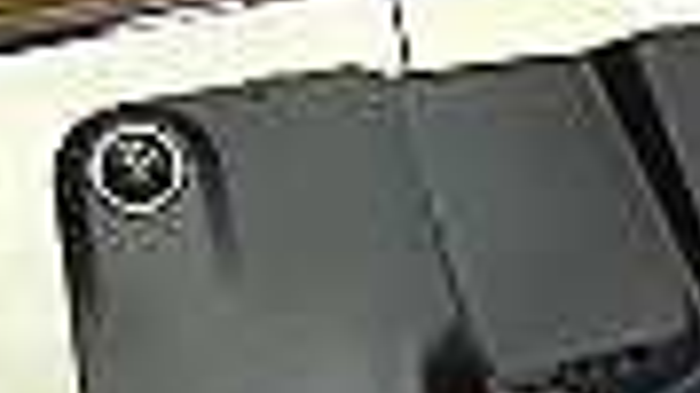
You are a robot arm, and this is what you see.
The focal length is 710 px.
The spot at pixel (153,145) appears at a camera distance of 45.3 cm.
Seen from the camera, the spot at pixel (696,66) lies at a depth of 54.0 cm.
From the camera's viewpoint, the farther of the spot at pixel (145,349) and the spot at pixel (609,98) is the spot at pixel (609,98).
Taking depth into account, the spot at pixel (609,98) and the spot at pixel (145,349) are 39.0 cm apart.
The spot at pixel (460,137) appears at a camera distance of 52.4 cm.
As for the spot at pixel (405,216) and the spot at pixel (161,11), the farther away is the spot at pixel (161,11).
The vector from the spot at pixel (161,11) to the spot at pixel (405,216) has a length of 45.4 cm.
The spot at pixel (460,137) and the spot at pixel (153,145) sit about 21.4 cm from each other.
